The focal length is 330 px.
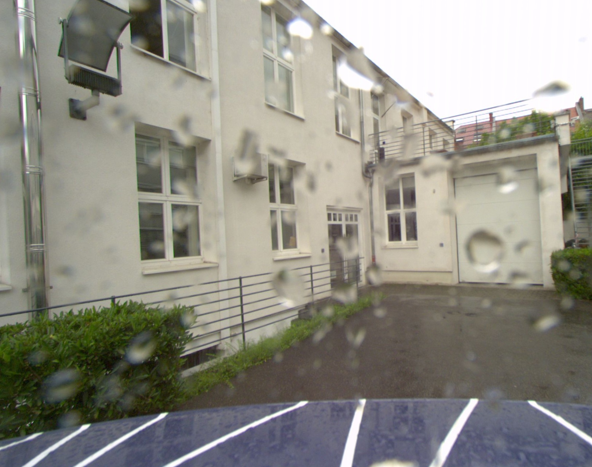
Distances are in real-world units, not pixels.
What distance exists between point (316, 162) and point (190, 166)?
3331 millimetres

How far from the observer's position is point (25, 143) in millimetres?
4718

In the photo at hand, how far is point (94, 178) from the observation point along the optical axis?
546 cm

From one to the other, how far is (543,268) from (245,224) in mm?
8080

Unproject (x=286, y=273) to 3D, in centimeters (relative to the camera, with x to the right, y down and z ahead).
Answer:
(-15, 96, 814)

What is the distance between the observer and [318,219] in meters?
9.16

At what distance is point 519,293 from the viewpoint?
26.2 ft

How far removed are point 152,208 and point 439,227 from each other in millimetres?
7451

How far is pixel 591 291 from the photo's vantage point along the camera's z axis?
5.46 meters

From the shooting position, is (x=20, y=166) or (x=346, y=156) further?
(x=346, y=156)

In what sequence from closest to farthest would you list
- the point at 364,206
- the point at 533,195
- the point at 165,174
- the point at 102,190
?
the point at 102,190 → the point at 165,174 → the point at 533,195 → the point at 364,206

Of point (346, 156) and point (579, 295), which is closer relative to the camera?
point (579, 295)

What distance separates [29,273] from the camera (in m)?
4.70

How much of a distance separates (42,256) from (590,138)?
20882 mm

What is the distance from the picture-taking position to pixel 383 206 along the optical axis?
11.0 m

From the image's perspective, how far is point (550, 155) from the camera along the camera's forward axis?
738cm

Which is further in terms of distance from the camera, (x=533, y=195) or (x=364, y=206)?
(x=364, y=206)

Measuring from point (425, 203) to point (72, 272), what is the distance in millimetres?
8423

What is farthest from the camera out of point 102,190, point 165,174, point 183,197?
point 183,197

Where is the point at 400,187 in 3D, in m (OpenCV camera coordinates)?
(3.56, -1.55, 10.67)

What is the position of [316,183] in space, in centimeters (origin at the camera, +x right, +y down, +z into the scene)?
(64, -138, 918)

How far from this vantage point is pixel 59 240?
16.9 ft

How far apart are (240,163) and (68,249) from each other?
2990 mm
